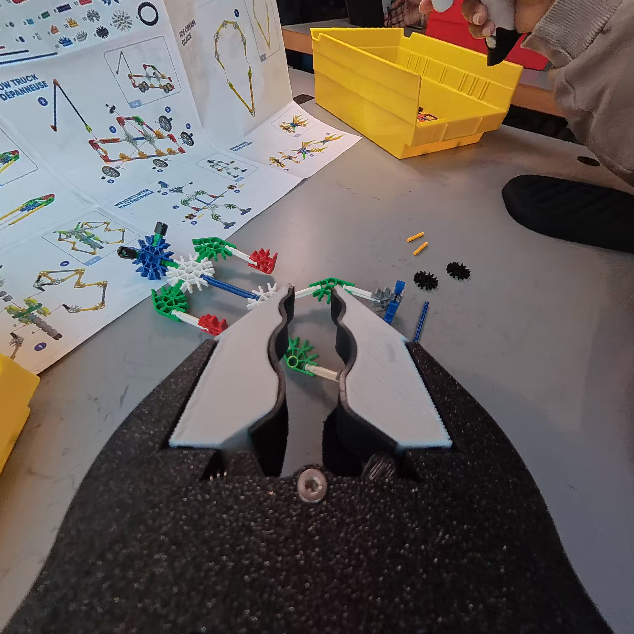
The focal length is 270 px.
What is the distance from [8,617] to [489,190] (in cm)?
55.8

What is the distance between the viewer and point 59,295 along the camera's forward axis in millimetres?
218

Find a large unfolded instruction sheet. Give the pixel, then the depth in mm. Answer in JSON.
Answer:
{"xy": [103, 154], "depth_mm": 314}

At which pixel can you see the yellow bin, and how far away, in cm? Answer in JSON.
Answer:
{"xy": [411, 89], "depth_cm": 34.3}

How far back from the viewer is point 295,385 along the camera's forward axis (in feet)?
0.624

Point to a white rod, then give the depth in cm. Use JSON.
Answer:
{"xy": [323, 373], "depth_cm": 18.2}

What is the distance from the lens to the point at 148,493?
0.054 meters

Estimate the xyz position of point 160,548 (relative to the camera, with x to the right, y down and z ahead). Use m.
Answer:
(-0.026, 0.038, 0.044)

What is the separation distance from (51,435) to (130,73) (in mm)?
364

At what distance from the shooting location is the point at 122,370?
0.613 ft

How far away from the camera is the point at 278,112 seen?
45.2 centimetres

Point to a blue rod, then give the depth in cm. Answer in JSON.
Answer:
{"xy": [420, 320], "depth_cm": 22.8}

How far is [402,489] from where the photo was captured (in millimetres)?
52

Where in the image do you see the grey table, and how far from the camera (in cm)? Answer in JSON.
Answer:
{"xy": [480, 343], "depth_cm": 22.3}

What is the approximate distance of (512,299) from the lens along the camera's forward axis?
0.256m

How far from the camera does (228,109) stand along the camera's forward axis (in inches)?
15.22

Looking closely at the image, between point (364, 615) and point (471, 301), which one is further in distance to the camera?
point (471, 301)

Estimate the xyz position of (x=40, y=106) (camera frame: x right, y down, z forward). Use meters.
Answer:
(-0.272, -0.207, 0.261)

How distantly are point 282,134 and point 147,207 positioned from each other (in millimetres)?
263

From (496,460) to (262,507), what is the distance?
52 mm

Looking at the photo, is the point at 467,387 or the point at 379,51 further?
the point at 379,51

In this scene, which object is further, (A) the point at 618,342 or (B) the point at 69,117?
(B) the point at 69,117
